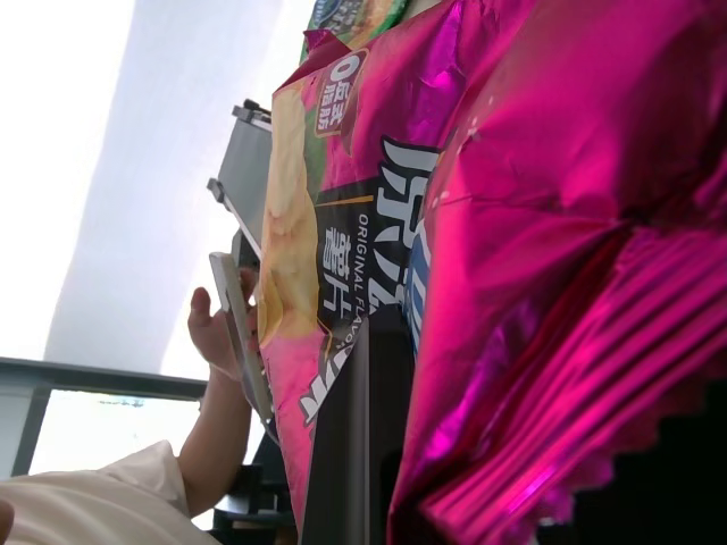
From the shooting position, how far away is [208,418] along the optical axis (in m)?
0.64

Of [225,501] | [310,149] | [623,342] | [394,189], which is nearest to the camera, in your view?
[623,342]

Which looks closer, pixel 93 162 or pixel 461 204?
pixel 461 204

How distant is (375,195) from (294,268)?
1.77 inches

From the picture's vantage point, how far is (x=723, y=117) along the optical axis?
6.2cm

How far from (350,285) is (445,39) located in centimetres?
6.0

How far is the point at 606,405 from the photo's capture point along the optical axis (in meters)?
0.06

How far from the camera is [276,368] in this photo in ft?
0.47

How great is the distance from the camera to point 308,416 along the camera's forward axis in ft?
0.38

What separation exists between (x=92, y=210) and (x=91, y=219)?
0.02 meters

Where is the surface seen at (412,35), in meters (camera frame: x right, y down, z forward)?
(0.010, -0.048, 0.087)

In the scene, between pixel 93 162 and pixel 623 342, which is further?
pixel 93 162

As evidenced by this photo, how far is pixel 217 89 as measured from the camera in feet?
2.68

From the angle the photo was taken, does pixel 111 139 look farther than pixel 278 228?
Yes

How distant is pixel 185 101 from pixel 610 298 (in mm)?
887

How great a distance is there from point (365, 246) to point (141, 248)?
36.59 inches

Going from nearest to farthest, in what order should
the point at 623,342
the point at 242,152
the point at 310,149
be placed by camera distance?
the point at 623,342 → the point at 310,149 → the point at 242,152

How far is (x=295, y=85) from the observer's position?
0.14 m

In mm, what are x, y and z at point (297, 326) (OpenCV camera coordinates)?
(-21, 16, 142)

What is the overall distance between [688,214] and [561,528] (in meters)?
0.05

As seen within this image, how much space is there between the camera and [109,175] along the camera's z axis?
0.83 meters

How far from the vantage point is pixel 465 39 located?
0.261 feet

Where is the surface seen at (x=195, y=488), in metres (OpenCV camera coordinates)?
(-0.249, 0.315, 0.660)
